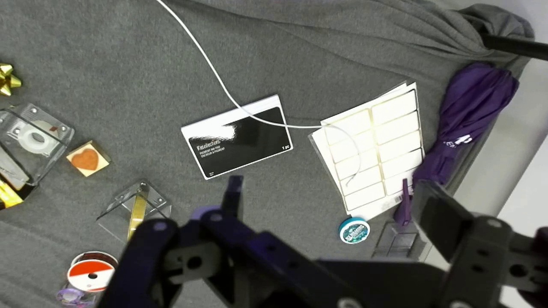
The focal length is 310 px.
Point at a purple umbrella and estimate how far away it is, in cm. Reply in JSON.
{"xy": [469, 111], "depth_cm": 64.3}
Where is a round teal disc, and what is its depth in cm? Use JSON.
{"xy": [354, 231], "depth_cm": 80.1}
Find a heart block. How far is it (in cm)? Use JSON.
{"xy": [88, 159], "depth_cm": 57.3}
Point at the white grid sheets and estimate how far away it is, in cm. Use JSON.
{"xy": [376, 149], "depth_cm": 70.8}
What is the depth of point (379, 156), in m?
0.719
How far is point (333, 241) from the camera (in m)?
0.824
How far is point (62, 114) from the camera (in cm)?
54.5
